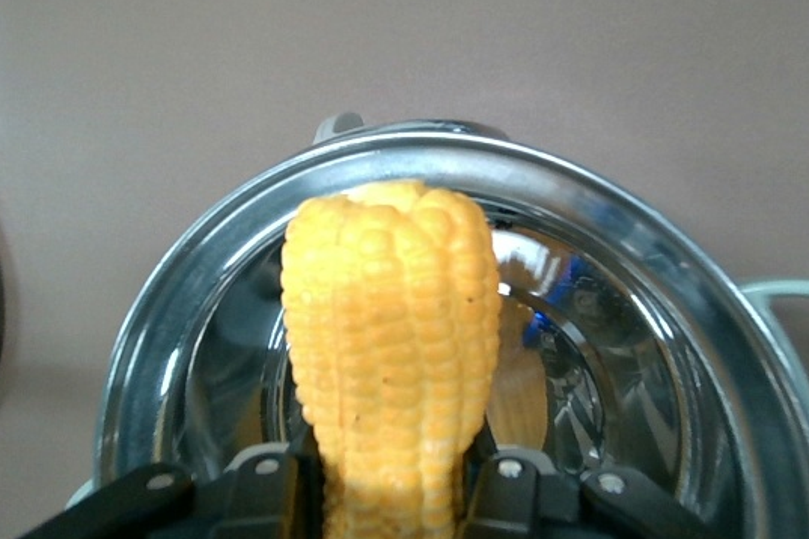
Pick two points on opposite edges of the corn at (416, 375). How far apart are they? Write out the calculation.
Physical size ≈ 4.2 cm
Edges: (293, 375), (493, 375)
Size in pixels = 493 - 293 = 200 px
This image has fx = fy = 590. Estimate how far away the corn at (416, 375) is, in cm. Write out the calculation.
Depth = focal length × physical size / size in pixels = 590 × 4.2 / 200 = 12.4 cm
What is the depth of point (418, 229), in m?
0.118
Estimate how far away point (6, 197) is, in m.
0.395
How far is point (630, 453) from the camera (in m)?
0.190
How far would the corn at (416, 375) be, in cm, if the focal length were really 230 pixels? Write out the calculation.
Depth = focal length × physical size / size in pixels = 230 × 4.2 / 200 = 4.8 cm
